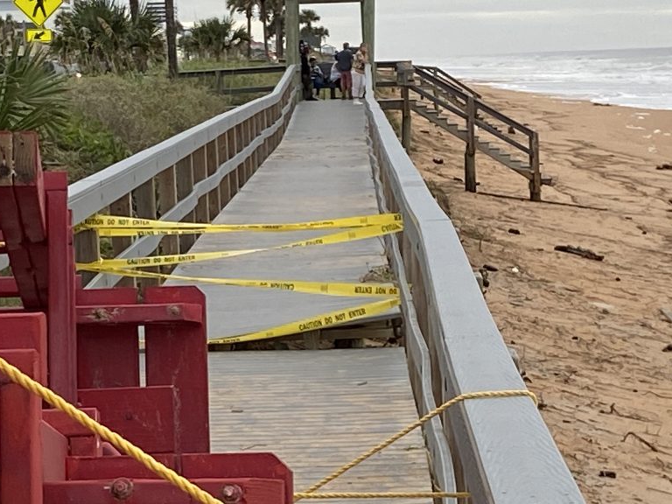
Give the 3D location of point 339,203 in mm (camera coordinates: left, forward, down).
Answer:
(-31, 12675, -490)

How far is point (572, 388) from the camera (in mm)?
10614

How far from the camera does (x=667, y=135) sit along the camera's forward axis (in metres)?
45.8

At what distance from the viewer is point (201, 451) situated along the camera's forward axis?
145 inches

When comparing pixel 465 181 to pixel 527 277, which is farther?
pixel 465 181

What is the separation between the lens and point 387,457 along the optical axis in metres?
4.86

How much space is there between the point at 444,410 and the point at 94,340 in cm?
129

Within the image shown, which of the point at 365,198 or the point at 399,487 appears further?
the point at 365,198

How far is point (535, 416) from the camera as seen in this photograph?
2.31 meters

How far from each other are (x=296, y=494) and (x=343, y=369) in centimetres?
309

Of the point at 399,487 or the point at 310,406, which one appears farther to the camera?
the point at 310,406

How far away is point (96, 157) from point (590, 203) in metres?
15.7

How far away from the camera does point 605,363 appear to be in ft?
38.8

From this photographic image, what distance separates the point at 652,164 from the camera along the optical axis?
36.7m

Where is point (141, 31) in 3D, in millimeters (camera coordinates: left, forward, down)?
(5389, 34676, -6117)

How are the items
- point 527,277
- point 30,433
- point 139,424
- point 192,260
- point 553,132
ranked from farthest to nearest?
point 553,132
point 527,277
point 192,260
point 139,424
point 30,433

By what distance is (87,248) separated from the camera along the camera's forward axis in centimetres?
616

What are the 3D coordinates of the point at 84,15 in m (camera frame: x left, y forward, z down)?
(6.48, 32.25, -6.10)

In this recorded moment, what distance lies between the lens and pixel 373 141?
1579 cm

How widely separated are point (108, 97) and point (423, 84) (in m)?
17.8

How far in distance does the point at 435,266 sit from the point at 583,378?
7.53 meters

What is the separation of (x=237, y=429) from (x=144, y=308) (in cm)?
184

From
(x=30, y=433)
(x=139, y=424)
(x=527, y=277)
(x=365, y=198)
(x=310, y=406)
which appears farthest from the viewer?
(x=527, y=277)
